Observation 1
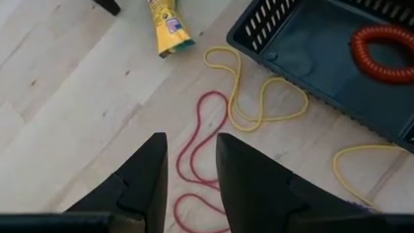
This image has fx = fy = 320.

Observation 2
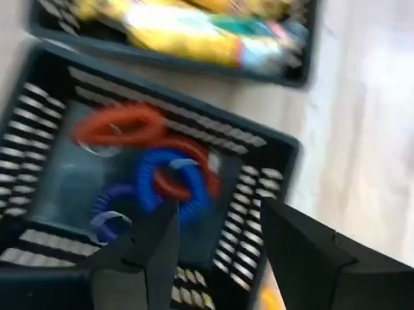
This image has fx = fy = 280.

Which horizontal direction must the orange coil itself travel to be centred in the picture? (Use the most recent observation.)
right
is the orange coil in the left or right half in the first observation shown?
right
